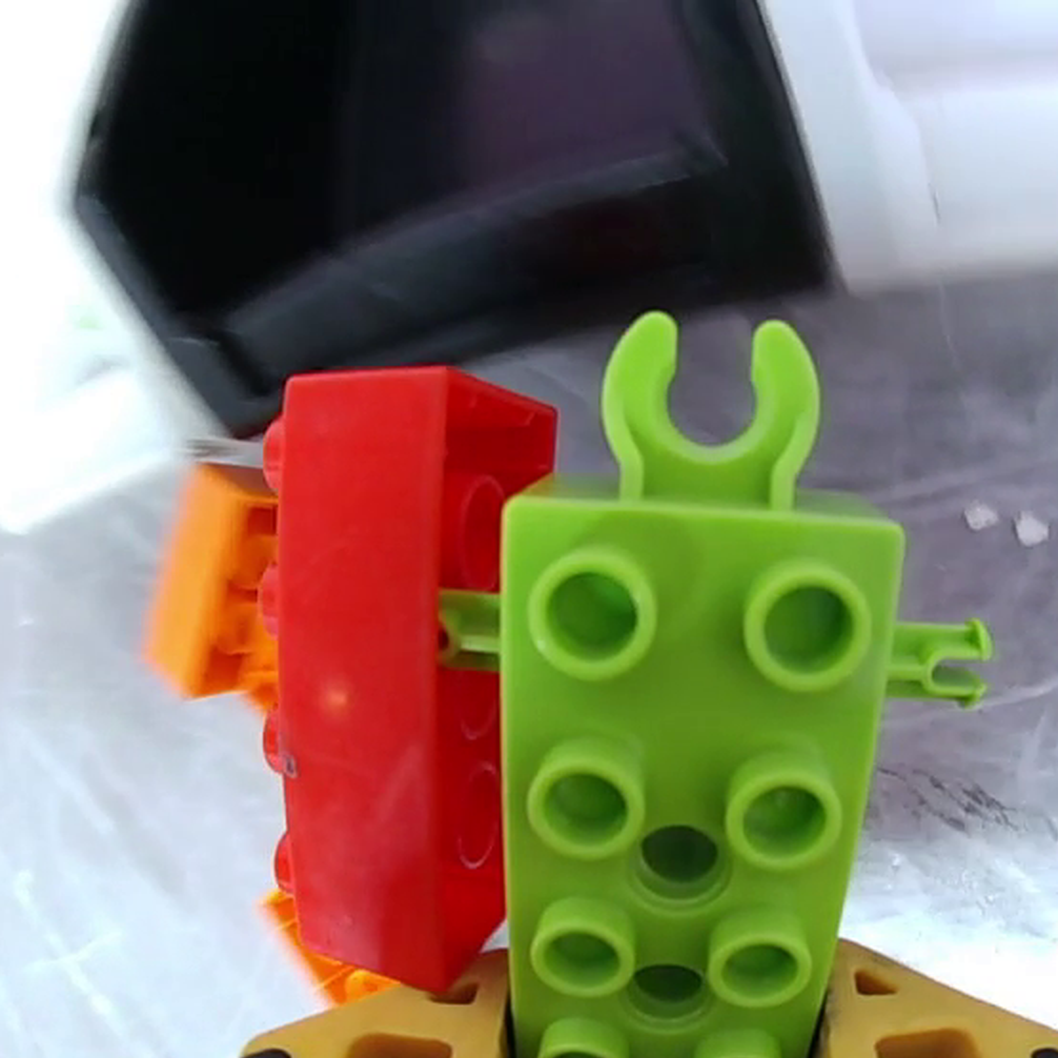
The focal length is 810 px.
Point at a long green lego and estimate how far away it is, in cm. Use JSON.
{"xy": [706, 649], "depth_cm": 5.9}
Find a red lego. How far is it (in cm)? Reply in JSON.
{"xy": [393, 467], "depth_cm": 6.8}
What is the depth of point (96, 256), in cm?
10.8
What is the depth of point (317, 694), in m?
0.07
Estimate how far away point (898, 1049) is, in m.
0.07
